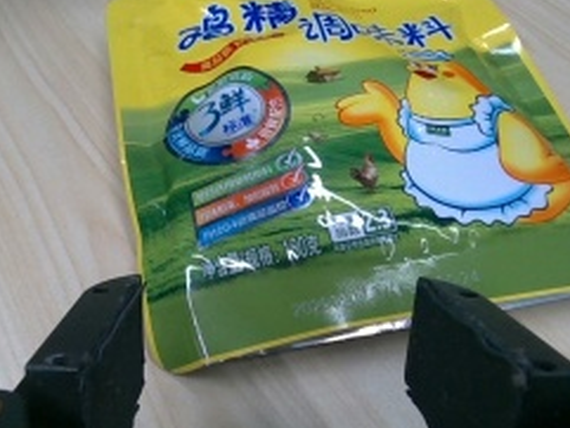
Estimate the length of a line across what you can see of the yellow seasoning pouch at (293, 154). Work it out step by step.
Actual size ≈ 14.8 cm
Edge pixels: (129, 186), (554, 104)
Apparent size = √((554 - 129)² + (186 - 104)²) = 433 px
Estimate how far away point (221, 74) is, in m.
0.178
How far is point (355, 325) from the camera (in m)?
0.133
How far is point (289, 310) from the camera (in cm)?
13.5
